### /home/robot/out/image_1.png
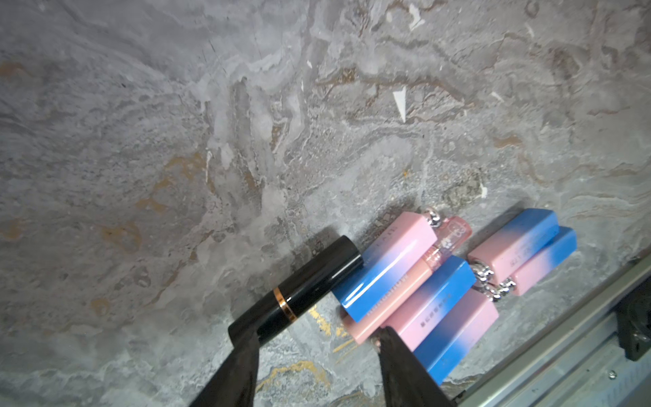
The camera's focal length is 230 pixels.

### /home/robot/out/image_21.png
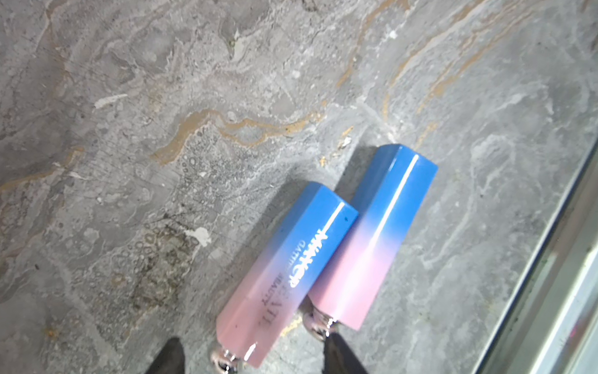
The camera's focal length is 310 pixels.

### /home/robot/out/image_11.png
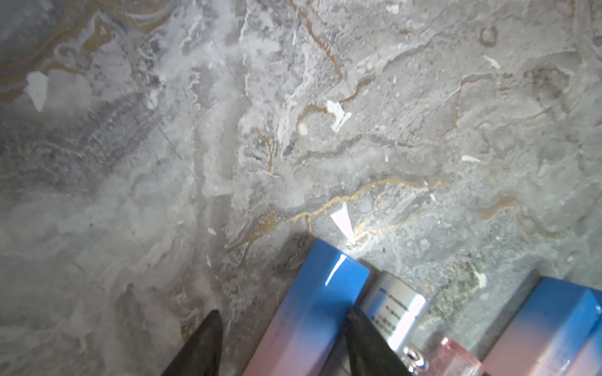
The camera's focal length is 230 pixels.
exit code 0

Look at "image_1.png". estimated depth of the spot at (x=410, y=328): 5.6in
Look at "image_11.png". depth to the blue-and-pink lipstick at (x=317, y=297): 3.6in
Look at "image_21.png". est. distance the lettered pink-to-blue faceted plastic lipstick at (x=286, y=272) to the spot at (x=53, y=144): 4.1in
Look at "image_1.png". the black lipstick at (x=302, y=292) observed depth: 4.5in
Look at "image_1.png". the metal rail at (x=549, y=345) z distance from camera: 8.6in
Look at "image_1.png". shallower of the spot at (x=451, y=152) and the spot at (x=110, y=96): The spot at (x=110, y=96)
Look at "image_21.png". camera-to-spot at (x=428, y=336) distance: 6.2in
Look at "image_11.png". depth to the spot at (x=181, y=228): 3.5in
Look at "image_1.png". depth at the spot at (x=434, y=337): 6.1in
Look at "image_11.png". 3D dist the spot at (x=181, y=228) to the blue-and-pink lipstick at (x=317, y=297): 2.4in
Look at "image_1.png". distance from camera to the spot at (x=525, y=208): 7.4in
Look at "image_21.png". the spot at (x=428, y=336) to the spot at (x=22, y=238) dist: 7.1in
